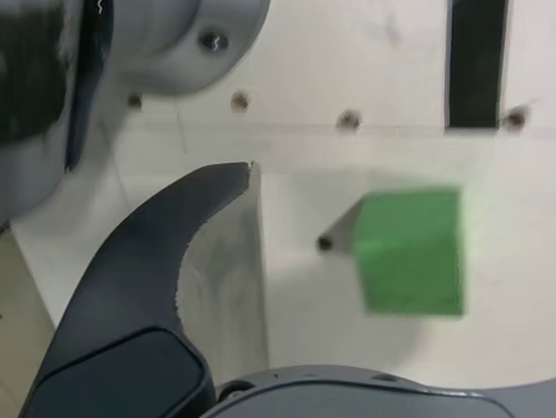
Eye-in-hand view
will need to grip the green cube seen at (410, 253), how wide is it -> Maybe 41mm.
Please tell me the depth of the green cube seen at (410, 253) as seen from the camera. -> That's 195mm.
